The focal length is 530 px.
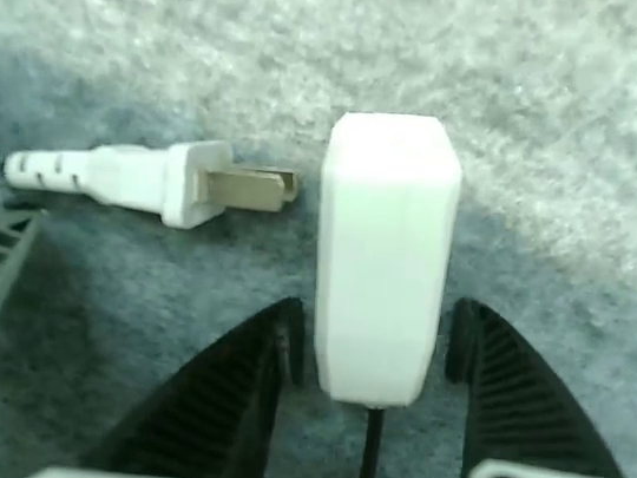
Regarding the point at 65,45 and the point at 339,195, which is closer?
the point at 339,195

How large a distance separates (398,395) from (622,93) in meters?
0.087

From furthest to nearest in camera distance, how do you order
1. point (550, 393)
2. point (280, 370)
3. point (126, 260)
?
point (126, 260), point (280, 370), point (550, 393)

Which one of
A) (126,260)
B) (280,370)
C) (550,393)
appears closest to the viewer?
(550,393)

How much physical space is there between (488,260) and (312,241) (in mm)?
46

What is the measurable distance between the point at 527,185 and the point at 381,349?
2.21 inches

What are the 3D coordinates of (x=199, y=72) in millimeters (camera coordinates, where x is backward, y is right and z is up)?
(-128, -28, 40)

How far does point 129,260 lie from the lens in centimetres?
14.2

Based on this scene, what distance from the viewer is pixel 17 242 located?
0.396 feet

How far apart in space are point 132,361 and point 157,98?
0.072 metres

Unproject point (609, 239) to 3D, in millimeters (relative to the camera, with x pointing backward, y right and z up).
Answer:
(-132, 74, 0)

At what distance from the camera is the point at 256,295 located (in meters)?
0.143

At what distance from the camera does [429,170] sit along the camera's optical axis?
98mm

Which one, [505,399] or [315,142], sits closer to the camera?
[505,399]

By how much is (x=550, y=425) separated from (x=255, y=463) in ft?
0.166

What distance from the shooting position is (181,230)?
0.453 ft

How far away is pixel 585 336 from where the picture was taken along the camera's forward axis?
141 millimetres

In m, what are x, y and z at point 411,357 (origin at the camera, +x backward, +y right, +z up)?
(-0.113, 0.020, -0.025)

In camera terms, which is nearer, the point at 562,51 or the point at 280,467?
the point at 562,51

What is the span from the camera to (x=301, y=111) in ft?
0.423

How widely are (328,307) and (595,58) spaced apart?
3.32 inches

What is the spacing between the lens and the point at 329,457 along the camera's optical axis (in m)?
0.155

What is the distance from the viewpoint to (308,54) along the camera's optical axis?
125 mm
